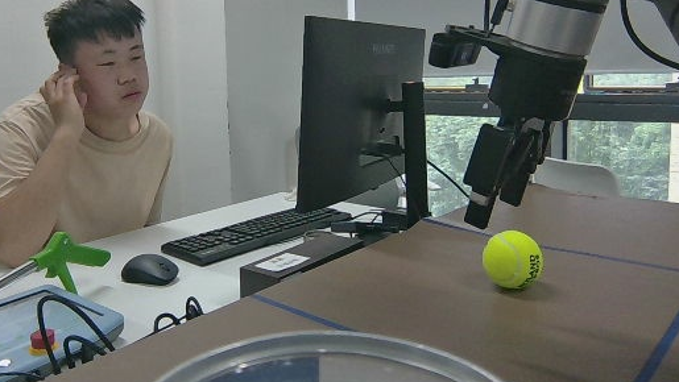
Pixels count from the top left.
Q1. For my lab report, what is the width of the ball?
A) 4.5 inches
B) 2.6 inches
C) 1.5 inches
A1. B

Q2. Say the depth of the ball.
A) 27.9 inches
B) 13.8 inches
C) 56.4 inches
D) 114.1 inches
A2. A

